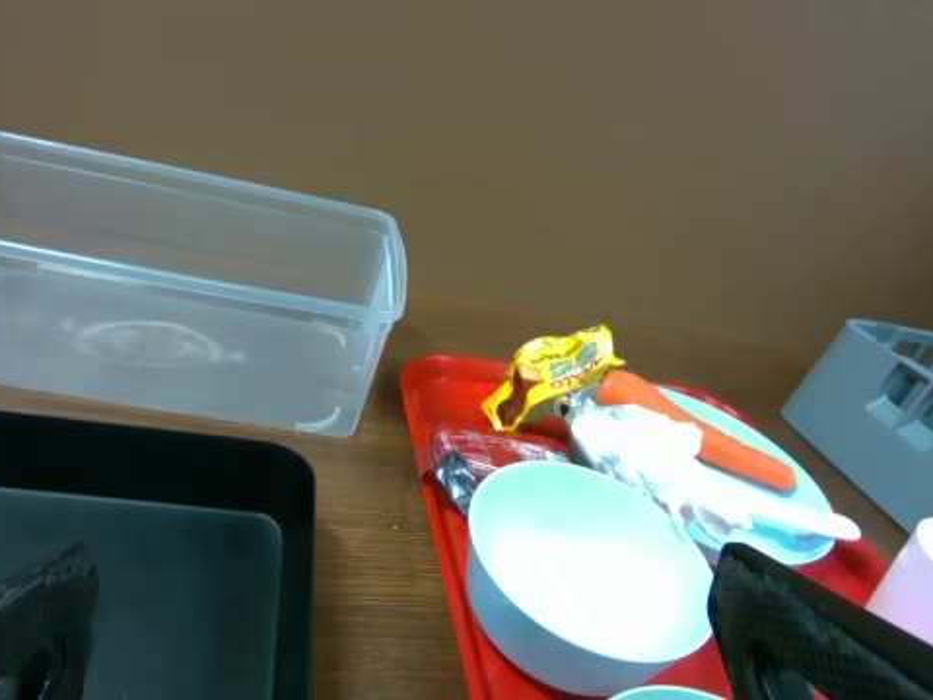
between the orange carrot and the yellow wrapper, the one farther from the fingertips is the orange carrot.
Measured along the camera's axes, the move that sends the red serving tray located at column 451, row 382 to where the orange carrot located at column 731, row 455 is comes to 20 cm right, 5 cm down and 3 cm back.
